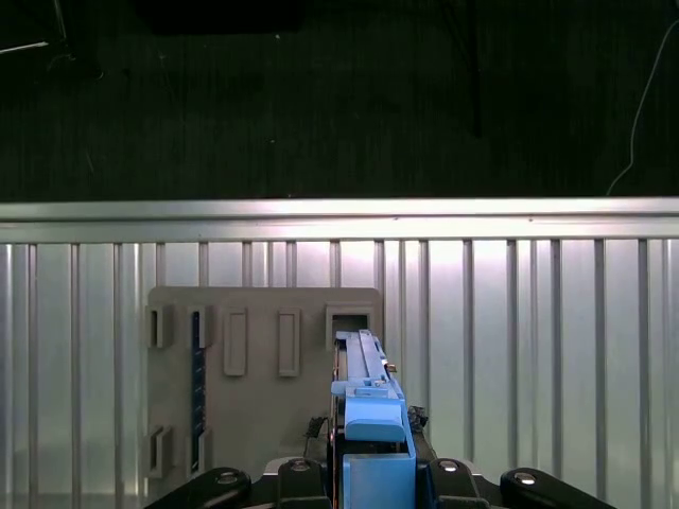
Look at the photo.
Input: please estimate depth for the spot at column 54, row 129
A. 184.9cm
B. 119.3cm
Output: B. 119.3cm
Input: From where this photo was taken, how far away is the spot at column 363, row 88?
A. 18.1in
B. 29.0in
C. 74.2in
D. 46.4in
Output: D. 46.4in
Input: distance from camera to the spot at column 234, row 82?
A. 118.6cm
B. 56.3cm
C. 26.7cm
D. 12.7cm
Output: A. 118.6cm
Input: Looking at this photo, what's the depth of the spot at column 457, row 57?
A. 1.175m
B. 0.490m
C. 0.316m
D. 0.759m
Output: A. 1.175m
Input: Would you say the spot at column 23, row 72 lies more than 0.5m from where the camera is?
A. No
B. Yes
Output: B. Yes
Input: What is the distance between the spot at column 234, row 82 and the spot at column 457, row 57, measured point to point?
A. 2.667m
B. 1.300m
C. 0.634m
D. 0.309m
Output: C. 0.634m
